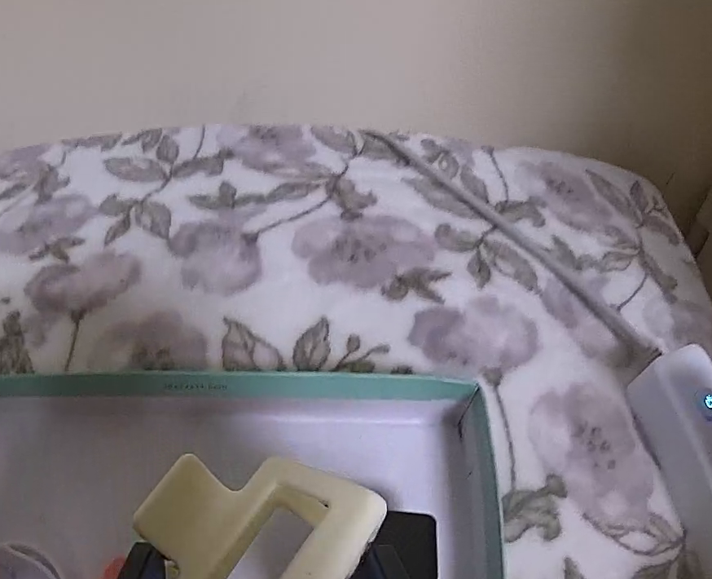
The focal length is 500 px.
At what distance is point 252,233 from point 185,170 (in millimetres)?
85

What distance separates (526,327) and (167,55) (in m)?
0.310

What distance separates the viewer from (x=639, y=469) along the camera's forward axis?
21.0 centimetres

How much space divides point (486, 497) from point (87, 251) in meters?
0.254

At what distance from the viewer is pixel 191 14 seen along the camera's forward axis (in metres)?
0.319

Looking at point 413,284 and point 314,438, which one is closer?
point 314,438

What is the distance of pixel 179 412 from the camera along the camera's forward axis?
0.661ft

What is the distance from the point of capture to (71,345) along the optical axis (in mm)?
229

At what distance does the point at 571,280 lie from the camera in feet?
0.911

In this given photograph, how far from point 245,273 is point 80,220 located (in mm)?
127

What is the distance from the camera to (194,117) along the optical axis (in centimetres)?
37.4

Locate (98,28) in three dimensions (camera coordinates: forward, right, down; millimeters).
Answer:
(314, -177, -216)

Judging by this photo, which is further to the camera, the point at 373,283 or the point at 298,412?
the point at 373,283

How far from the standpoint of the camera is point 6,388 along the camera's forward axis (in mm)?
184

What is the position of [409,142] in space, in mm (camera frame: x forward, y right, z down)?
(357, 41, -108)

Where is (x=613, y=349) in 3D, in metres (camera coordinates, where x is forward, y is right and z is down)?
(0.255, 0.145, 0.024)

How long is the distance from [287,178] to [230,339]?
5.09 inches

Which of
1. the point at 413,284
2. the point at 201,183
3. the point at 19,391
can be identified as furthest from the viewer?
the point at 201,183

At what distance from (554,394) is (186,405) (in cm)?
17.4

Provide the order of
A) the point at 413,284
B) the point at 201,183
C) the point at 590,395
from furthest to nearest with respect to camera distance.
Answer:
1. the point at 201,183
2. the point at 413,284
3. the point at 590,395

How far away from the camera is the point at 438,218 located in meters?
0.305

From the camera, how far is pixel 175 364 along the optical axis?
0.225 meters
